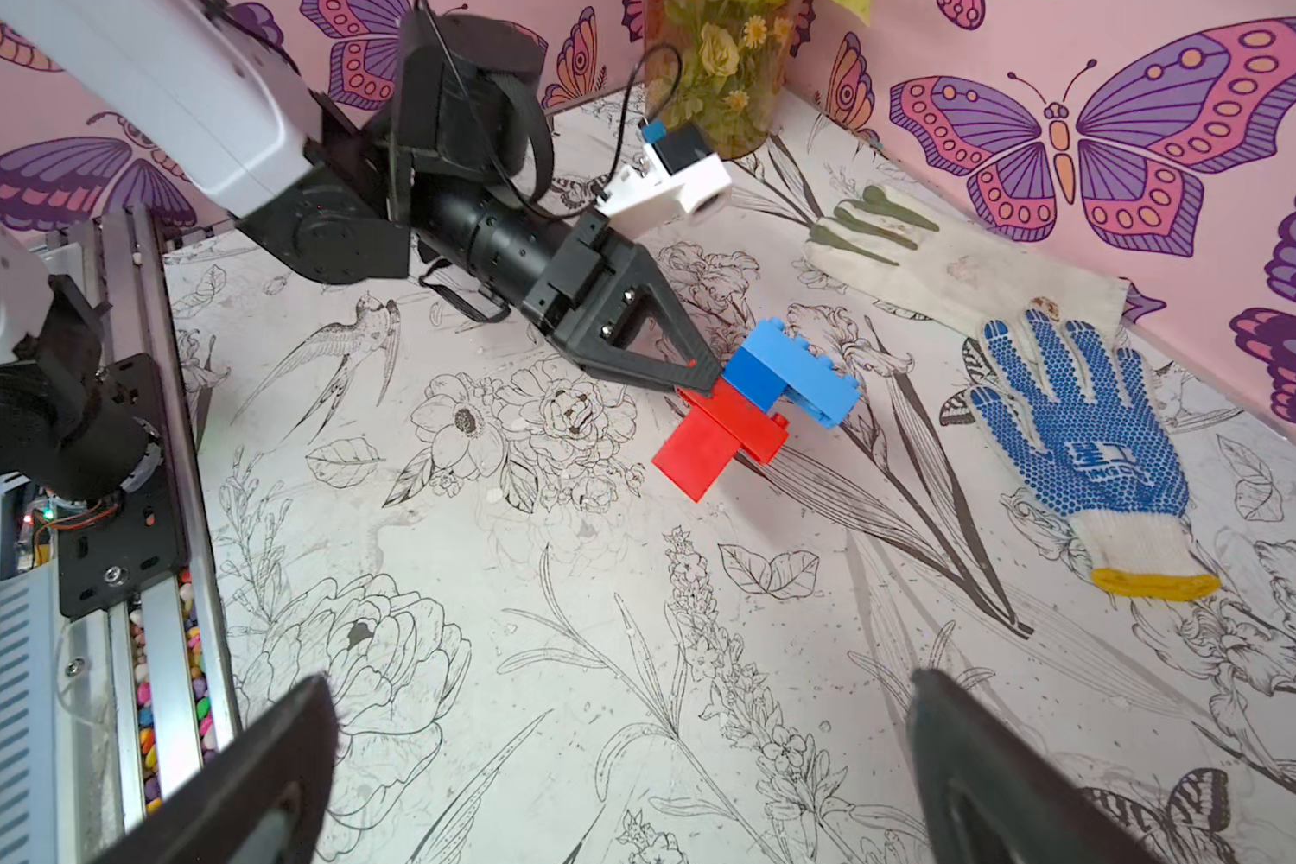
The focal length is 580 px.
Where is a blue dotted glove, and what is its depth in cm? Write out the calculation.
Pixel: (1098, 466)
Opposite edges: (1031, 310), (1133, 595)
Apparent span = sqrt((1133 - 1031)^2 + (595 - 310)^2) = 303 px
Real span ≈ 21.5 cm
Distance from the camera = focal length * real span / apparent span = 580 * 21.5 / 303 = 41.2 cm
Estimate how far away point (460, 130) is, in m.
0.301
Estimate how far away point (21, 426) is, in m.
0.328
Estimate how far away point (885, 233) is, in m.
0.552
